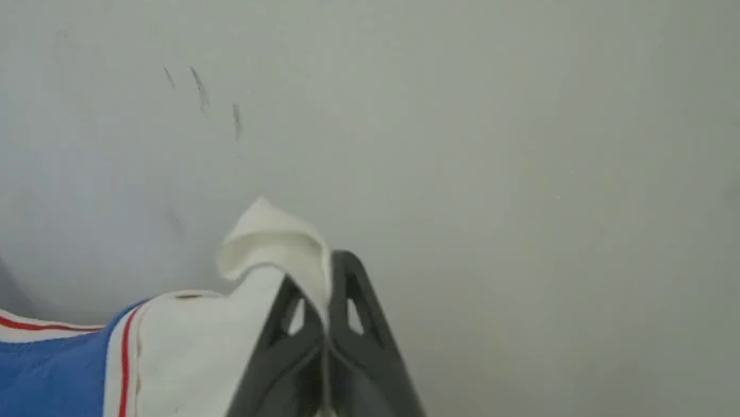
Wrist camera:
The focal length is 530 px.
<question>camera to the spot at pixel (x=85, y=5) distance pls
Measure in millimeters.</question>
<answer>245mm.</answer>
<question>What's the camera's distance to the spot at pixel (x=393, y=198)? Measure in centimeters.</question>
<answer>24.9cm.</answer>
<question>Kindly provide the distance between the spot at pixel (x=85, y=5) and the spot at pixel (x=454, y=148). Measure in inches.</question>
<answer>7.3in.</answer>
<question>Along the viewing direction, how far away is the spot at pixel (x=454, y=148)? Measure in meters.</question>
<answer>0.232m.</answer>
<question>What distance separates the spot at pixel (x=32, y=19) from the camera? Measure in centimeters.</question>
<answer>25.6cm.</answer>
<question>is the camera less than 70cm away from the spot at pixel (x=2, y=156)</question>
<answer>Yes.</answer>
